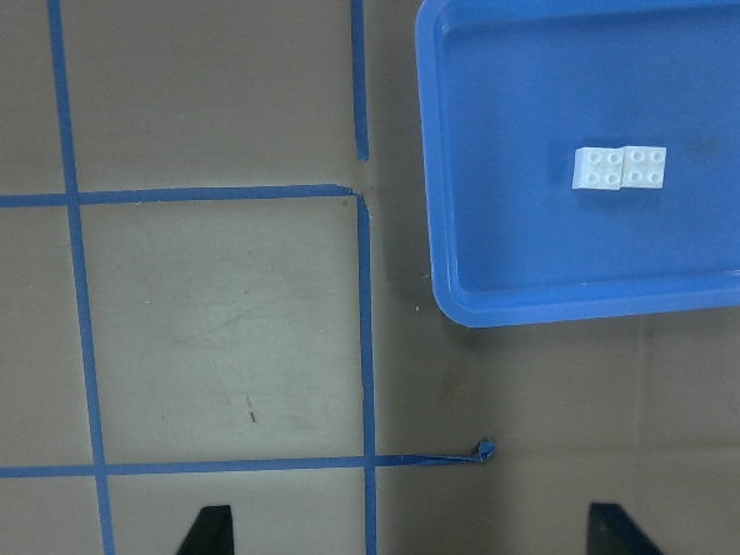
With respect to the gripper tips, the lateral displacement of the tray located at (528,251) is 120mm to the right.
With respect to the gripper tips, the lateral displacement of the blocks located at (619,168) is 185mm to the right.
The range from the camera to the blocks located at (619,168) is 461mm.
Per the wrist feed, pointing the jaws at the blocks located at (619,168) needs a move up.
